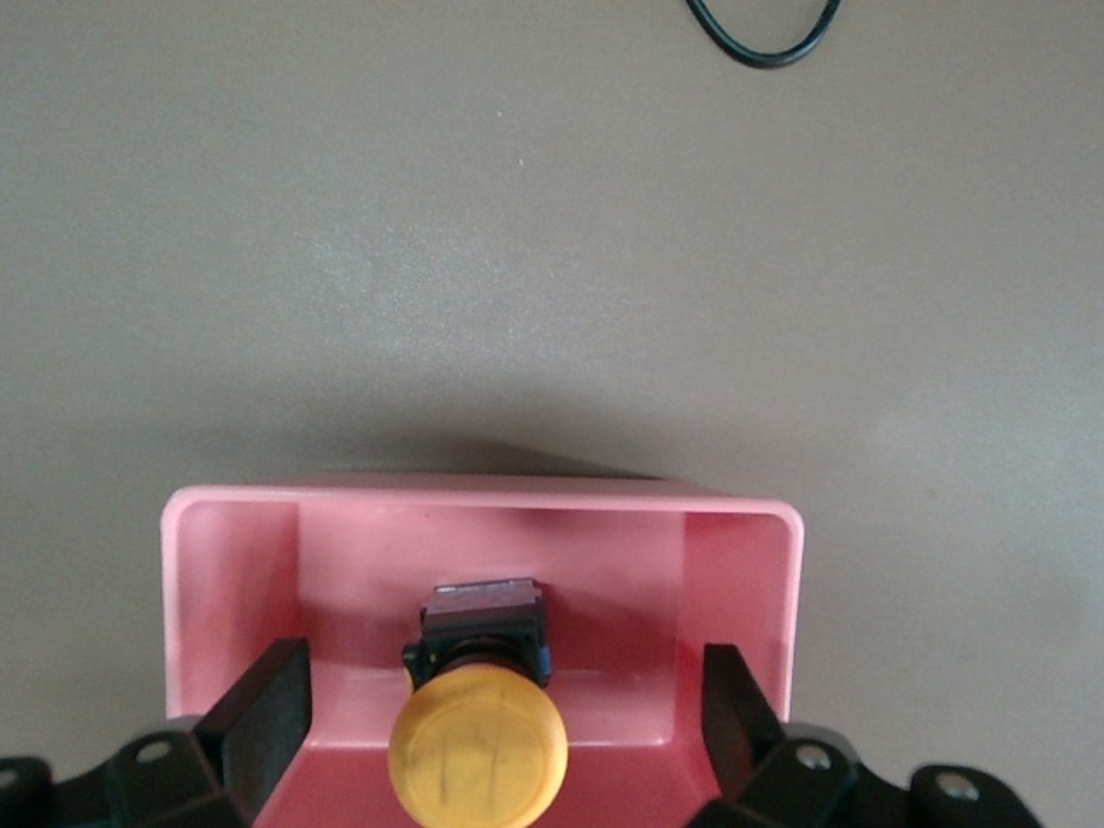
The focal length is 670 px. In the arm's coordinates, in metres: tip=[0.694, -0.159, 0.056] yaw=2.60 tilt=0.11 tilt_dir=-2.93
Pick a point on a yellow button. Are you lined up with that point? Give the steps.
Yellow button: pixel (476, 754)
Going straight down, the gripper lands at: (512, 659)
Error right in the image ≈ -0.008 m
Error up in the image ≈ -0.010 m
Image right, in the arm's axes = (cos(yaw), sin(yaw)) = (cos(2.60), sin(2.60)) = (-0.857, 0.516)
Image up, in the arm's axes = (-sin(yaw), cos(yaw)) = (-0.516, -0.857)
Move = error right × image right + error up × image up = -0.008 × (-0.857, 0.516) + (-0.010) × (-0.516, -0.857) = (0.012, 0.004) m
Target = tip + move = (0.694, -0.159) + (0.012, 0.004) = (0.706, -0.155) m
Distance to move = √(0.012² + 0.004²) = 0.013 m
Lined up (within 0.02 m)? 0.013 < 0.02, so yes
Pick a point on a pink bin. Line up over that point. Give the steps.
Pink bin: pixel (652, 570)
Going straight down, the gripper lands at: (512, 659)
Error right in the image ≈ 0.049 m
Error up in the image ≈ 0.005 m
Image right, in the arm's axes = (cos(yaw), sin(yaw)) = (cos(2.60), sin(2.60)) = (-0.857, 0.516)
Image up, in the arm's axes = (-sin(yaw), cos(yaw)) = (-0.516, -0.857)
Move = error right × image right + error up × image up = 0.049 × (-0.857, 0.516) + 0.005 × (-0.516, -0.857) = (-0.045, 0.021) m
Target = tip + move = (0.694, -0.159) + (-0.045, 0.021) = (0.649, -0.138) m
Distance to move = √((-0.045)² + 0.021²) = 0.050 m
Lined up before the move (within 0.02 m)? 0.050 ≥ 0.02, so no
